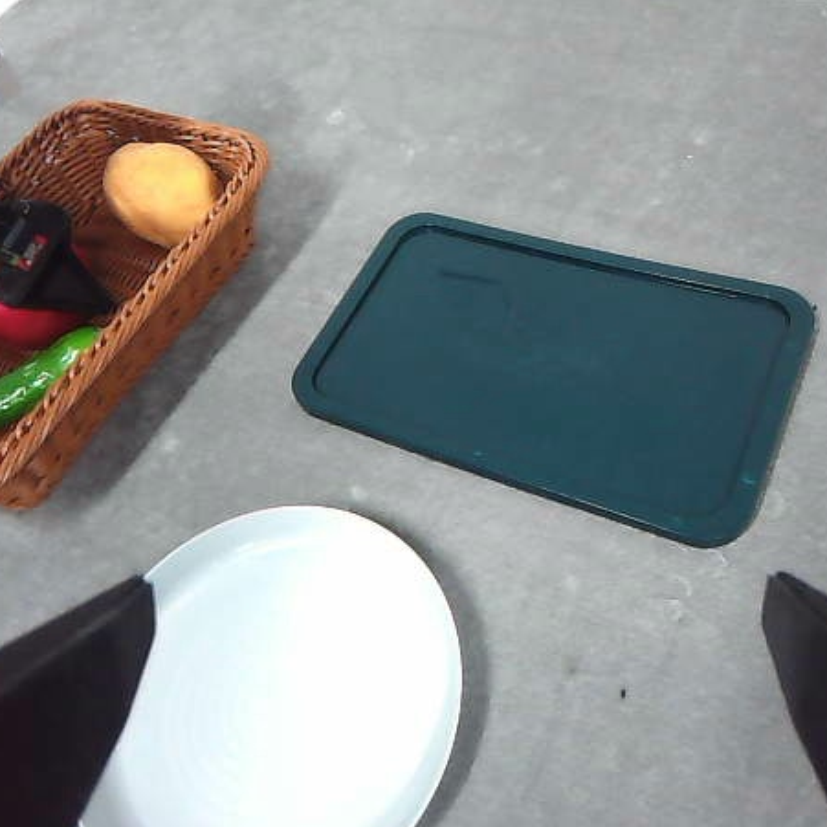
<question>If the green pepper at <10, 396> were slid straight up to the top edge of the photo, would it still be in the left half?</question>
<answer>Yes.</answer>
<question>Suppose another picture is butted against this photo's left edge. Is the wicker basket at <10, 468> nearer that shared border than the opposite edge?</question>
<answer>Yes.</answer>
